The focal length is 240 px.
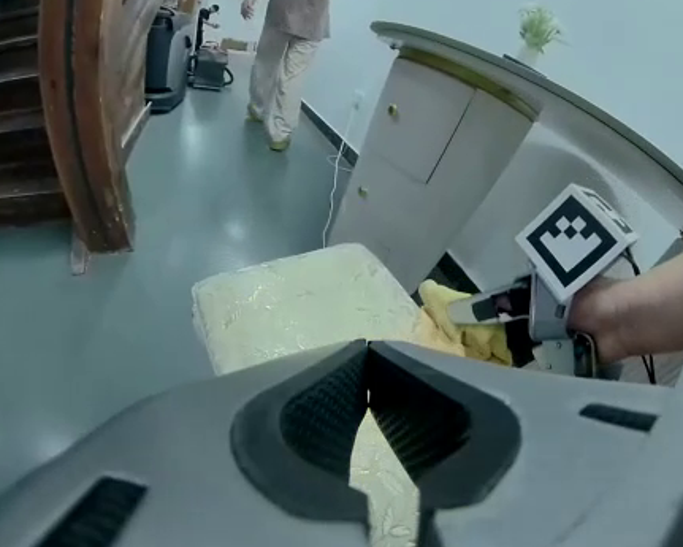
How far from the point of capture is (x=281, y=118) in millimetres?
1269

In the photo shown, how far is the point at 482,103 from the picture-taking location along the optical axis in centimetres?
33.8

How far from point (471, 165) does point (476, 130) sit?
0.264 feet

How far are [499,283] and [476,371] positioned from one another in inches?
38.34

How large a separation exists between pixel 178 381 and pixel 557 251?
2.402ft

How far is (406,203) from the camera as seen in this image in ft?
1.781

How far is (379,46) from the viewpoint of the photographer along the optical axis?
3.515 feet

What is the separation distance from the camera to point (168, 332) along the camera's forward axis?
22.84 inches

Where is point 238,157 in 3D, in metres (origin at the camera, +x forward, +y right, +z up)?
(1.201, -0.599, 0.635)

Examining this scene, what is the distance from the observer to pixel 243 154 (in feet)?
4.061

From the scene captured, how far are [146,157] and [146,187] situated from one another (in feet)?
0.928

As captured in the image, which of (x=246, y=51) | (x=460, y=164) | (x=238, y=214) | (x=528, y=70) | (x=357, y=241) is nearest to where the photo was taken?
(x=528, y=70)

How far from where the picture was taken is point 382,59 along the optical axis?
42.69 inches

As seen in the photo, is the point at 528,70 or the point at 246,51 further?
the point at 246,51

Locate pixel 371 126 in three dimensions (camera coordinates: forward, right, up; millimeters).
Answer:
(528, 73, 373)

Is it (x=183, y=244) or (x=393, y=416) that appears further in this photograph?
(x=183, y=244)

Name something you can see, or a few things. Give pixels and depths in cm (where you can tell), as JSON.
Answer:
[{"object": "seat", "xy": [293, 306], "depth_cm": 26.0}, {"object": "wooden staircase", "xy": [87, 30]}, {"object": "cloth", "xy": [461, 333], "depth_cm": 25.7}]

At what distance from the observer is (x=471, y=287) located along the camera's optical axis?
0.946 metres
